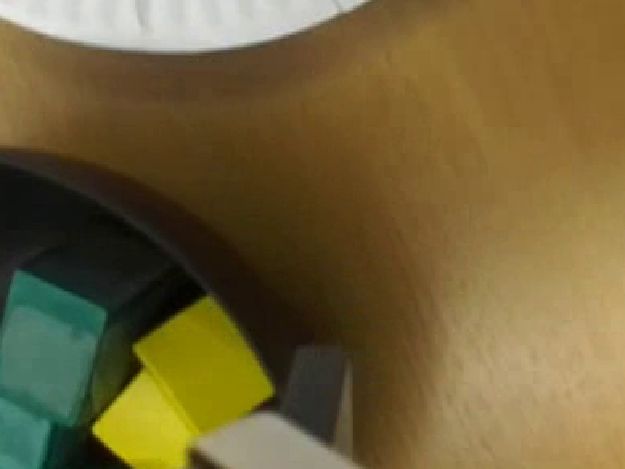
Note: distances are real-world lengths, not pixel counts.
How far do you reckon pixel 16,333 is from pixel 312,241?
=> 8.0 cm
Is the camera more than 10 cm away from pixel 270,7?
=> Yes
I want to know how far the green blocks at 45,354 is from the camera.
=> 30.6 cm
